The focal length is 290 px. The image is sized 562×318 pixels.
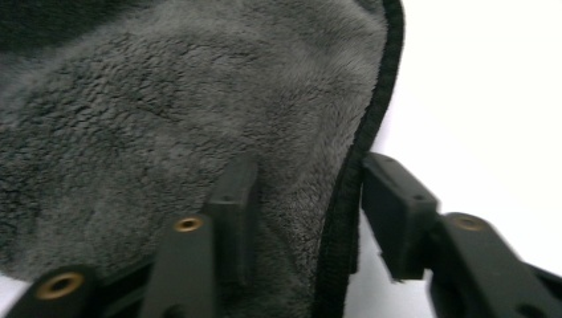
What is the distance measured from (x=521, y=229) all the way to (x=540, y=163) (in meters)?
0.033

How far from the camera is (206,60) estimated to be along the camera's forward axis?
120 millimetres

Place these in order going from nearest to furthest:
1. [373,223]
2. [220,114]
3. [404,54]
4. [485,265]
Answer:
1. [485,265]
2. [373,223]
3. [220,114]
4. [404,54]

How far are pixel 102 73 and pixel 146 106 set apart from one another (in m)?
0.022

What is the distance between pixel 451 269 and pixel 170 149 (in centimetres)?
9.3

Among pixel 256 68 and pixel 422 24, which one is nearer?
pixel 256 68

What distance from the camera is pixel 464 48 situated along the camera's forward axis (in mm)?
150

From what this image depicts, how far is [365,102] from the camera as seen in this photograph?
0.107m

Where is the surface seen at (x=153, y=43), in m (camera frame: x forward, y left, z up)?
(0.119, 0.053, 0.048)

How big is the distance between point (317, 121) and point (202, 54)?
56 mm

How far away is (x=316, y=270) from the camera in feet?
0.294

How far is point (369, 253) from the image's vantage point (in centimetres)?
9.5

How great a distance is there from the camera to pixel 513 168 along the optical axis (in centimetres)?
12.4

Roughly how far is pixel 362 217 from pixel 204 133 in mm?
65

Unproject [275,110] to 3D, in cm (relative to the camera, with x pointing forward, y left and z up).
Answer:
(11.5, 0.2, 1.9)

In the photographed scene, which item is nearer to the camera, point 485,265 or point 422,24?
point 485,265

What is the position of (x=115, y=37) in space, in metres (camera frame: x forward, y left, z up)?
(0.121, 0.069, 0.051)

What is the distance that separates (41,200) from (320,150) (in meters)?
0.098

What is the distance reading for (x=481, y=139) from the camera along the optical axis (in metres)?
0.129

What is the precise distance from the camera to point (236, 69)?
12.0 cm

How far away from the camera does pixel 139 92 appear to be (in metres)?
0.114

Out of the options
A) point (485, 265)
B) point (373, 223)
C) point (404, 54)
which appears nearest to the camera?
point (485, 265)

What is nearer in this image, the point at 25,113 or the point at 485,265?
the point at 485,265
